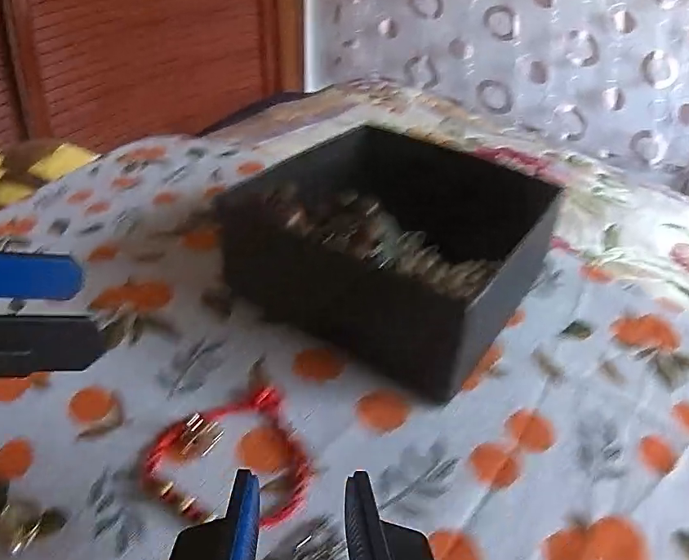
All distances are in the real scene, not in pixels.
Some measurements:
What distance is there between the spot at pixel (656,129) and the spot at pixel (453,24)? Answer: 3.0 feet.
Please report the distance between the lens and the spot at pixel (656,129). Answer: 5.3 feet.
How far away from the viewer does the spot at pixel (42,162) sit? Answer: 1.8 feet.
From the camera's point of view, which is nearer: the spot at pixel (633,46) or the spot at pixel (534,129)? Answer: The spot at pixel (633,46).
